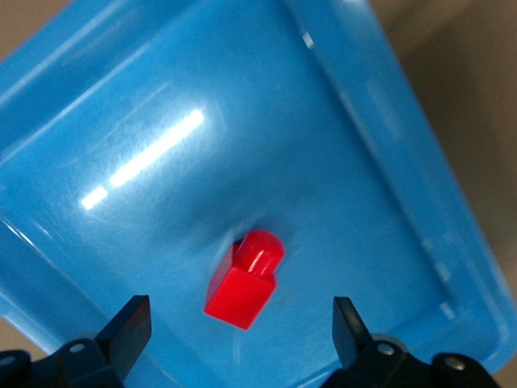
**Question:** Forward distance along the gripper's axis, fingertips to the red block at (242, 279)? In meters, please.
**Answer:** 0.017m

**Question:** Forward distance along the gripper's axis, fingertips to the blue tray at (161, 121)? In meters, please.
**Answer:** 0.026m

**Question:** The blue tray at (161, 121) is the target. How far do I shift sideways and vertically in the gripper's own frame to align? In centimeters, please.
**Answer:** Left by 4.7cm; up by 10.4cm

